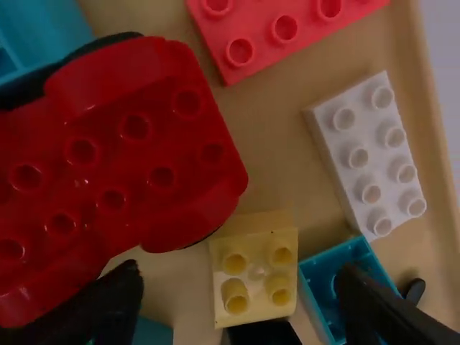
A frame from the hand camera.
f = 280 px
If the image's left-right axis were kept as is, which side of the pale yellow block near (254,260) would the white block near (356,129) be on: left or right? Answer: right
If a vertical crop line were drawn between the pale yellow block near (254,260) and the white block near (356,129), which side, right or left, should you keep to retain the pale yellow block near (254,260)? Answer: left
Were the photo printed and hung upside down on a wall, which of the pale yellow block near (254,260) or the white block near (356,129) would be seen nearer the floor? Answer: the white block
